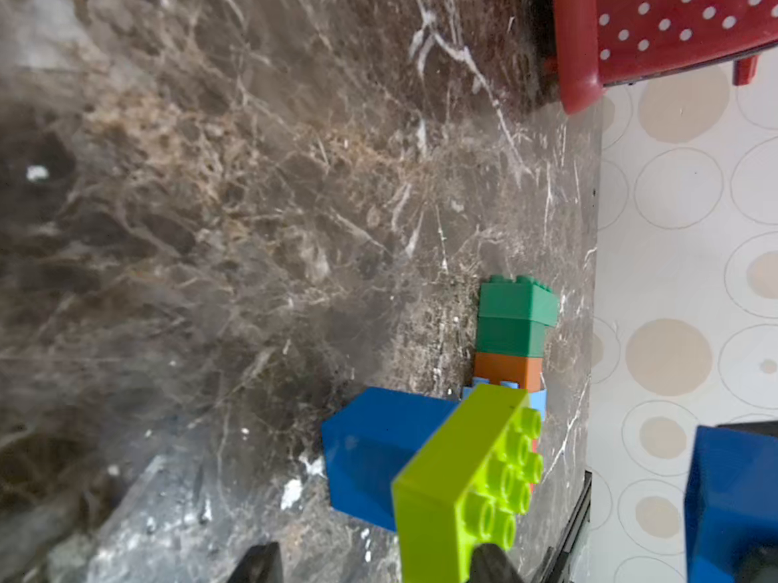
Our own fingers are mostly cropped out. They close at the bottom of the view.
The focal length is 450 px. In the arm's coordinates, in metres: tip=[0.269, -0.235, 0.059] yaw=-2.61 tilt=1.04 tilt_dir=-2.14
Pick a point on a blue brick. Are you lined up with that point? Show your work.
Blue brick: pixel (360, 462)
Where the gripper would land if it went straight down: (222, 507)
Error right in the image ≈ 0.042 m
Error up in the image ≈ 0.001 m
Image right, in the arm's axes = (cos(yaw), sin(yaw)) = (cos(-2.61), sin(-2.61)) = (-0.862, -0.507)
Image up, in the arm's axes = (-sin(yaw), cos(yaw)) = (0.507, -0.862)
Move = error right × image right + error up × image up = 0.042 × (-0.862, -0.507) + 0.001 × (0.507, -0.862) = (-0.036, -0.022) m
New position = tip + move = (0.269, -0.235) + (-0.036, -0.022) = (0.233, -0.257) m
Length of the move = √((-0.036)² + (-0.022)²) = 0.042 m
Lined up (within 0.02 m)? 0.042 ≥ 0.02, so no
